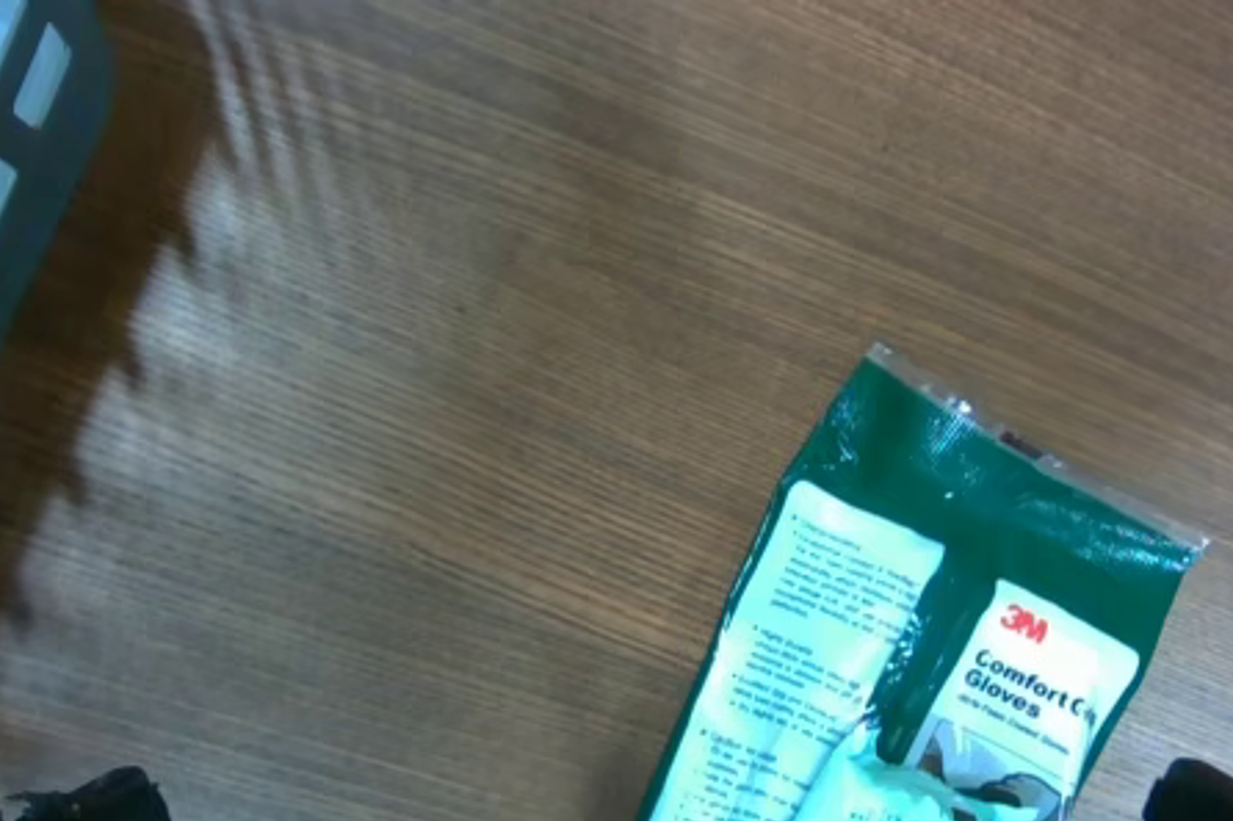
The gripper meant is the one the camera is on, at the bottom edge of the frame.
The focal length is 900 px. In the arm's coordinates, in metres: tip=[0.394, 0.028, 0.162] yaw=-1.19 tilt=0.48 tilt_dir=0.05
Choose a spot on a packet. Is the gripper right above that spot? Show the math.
Packet: pixel (949, 598)
Spot straight below the gripper: (579, 611)
Error right in the image ≈ 0.111 m
Error up in the image ≈ 0.004 m
Image right, in the arm's axes = (cos(yaw), sin(yaw)) = (cos(-1.19), sin(-1.19)) = (0.372, -0.928)
Image up, in the arm's axes = (-sin(yaw), cos(yaw)) = (0.928, 0.372)
Move = error right · image right + error up · image up = 0.111 · (0.372, -0.928) + 0.004 · (0.928, 0.372) = (0.045, -0.102) m
Target = tip + move = (0.394, 0.028) + (0.045, -0.102) = (0.439, -0.074) m
Distance to move = √(0.045² + (-0.102)²) = 0.111 m
Lined up (within 0.02 m)? 0.111 ≥ 0.02, so no
